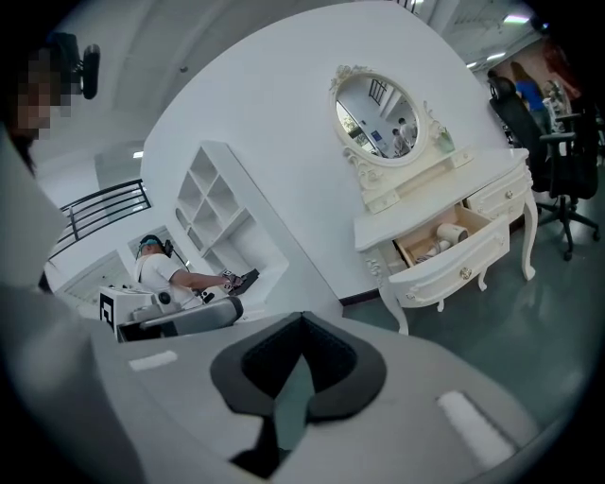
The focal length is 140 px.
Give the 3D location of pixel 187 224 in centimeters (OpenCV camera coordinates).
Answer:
(-117.0, -17.7, 121.6)

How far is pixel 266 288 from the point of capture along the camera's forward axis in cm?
85.2

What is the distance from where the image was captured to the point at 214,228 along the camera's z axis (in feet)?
4.244

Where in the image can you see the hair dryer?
(448,233)

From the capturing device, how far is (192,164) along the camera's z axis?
895 mm

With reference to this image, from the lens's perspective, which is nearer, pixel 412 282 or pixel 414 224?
pixel 412 282

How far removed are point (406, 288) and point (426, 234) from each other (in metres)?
0.337

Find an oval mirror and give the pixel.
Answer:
[379, 118]

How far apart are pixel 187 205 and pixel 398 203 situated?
1731 millimetres

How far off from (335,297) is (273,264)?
0.661 m

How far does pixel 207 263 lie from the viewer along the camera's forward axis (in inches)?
54.52

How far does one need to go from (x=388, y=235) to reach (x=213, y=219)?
148.3cm

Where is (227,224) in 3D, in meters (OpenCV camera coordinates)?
(-0.585, -0.135, 1.026)

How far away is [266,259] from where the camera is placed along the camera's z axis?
1.344m

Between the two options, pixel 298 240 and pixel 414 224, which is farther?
pixel 298 240

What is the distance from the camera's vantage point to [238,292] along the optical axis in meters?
1.040

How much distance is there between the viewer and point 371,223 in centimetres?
67.9

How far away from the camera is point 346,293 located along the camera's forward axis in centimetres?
127.1

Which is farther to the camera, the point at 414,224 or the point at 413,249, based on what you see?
the point at 413,249
